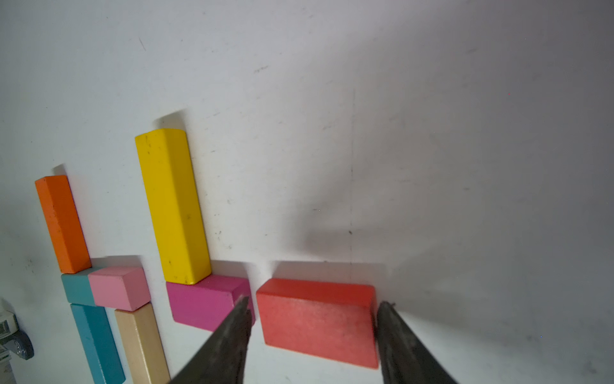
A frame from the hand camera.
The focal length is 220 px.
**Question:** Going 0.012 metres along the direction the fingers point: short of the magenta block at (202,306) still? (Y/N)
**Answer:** Y

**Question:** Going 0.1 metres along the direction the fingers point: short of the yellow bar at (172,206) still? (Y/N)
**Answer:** N

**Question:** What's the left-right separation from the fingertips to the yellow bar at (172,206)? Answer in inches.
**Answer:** left: 3.4

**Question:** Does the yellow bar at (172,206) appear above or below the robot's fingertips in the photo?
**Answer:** above

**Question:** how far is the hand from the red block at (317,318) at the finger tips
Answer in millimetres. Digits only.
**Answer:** 6

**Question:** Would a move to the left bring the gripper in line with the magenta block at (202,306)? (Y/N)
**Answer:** Y

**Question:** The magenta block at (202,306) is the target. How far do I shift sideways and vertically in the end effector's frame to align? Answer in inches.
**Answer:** left: 2.8, down: 1.3

